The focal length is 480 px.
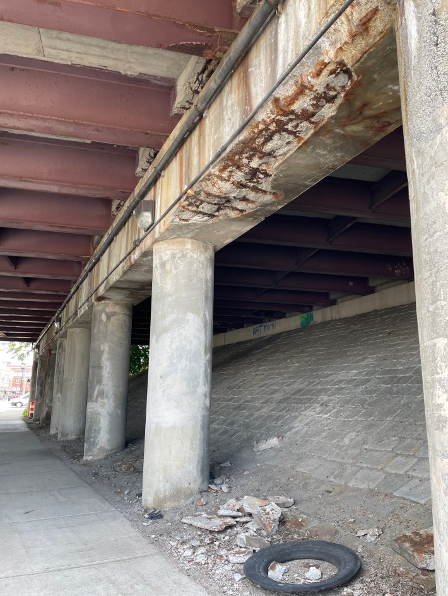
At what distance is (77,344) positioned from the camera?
48.7 feet

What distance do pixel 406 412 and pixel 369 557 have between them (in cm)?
285

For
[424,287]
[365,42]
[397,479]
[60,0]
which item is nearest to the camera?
[424,287]

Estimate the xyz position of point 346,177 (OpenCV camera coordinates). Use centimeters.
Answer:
(208, -206, 814)

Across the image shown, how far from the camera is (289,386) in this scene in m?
10.4

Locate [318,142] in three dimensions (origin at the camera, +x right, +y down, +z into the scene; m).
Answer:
(0.84, -1.39, 4.26)

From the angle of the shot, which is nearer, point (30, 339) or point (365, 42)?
point (365, 42)

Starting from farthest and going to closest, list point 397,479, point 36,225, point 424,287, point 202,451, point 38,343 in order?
point 38,343 > point 36,225 > point 202,451 > point 397,479 > point 424,287

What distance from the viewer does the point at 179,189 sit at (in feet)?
19.1

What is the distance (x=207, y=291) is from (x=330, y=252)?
21.0 feet

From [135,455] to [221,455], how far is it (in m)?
2.47

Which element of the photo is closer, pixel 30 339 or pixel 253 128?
pixel 253 128

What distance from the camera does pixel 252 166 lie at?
4812 mm

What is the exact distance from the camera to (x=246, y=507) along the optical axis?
5.03 metres

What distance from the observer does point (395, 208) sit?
27.7ft

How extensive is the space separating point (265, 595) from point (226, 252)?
321 inches

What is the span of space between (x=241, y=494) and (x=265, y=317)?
13798 mm

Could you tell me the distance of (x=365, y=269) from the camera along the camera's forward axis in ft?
40.0

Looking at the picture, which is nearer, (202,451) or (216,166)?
(216,166)

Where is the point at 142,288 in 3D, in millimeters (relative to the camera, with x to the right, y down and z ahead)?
(-1596, -180, 9406)

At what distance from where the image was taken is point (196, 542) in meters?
4.58

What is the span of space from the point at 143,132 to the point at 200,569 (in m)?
4.88

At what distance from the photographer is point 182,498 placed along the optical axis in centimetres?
576
